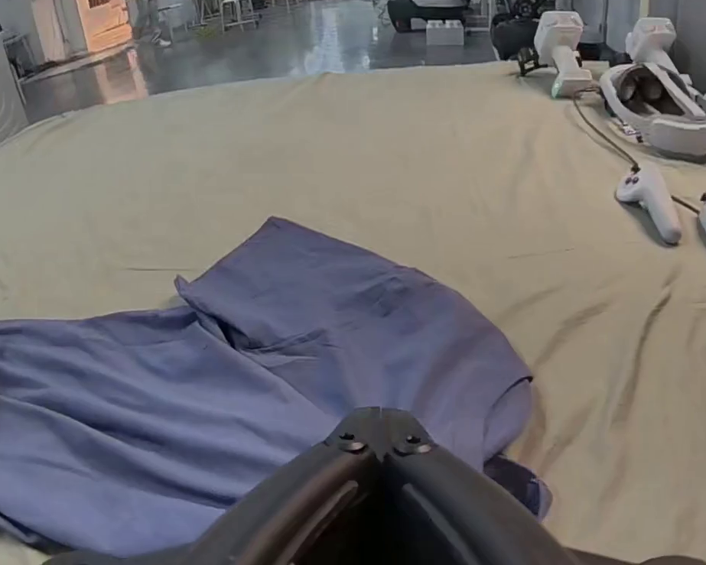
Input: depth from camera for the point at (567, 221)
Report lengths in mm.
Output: 465 mm
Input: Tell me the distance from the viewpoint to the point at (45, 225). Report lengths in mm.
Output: 593 mm
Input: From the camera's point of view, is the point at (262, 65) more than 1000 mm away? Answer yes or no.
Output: yes
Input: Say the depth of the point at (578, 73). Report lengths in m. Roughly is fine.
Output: 0.73 m
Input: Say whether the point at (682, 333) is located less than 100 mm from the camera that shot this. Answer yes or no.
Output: no
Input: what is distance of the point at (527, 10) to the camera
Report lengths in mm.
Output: 2168 mm
